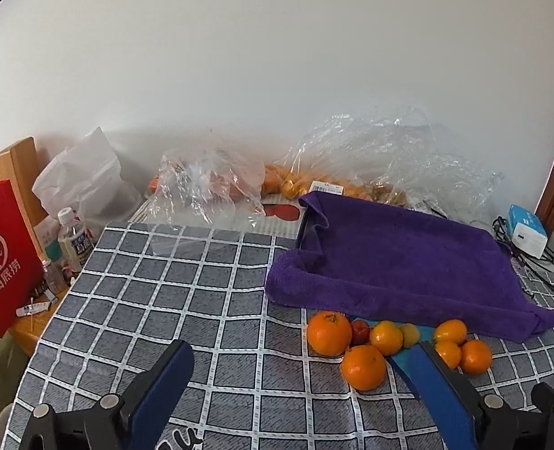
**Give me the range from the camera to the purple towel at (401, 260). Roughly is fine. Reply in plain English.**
Looking through the camera, the purple towel at (401, 260) is about 359 mm away.

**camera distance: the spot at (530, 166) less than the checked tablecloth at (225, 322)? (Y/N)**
N

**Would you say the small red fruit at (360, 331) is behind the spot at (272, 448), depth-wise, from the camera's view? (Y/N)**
Y

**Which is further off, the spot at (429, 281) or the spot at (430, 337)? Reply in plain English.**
Measured from the camera, the farther of the spot at (429, 281) and the spot at (430, 337) is the spot at (429, 281).

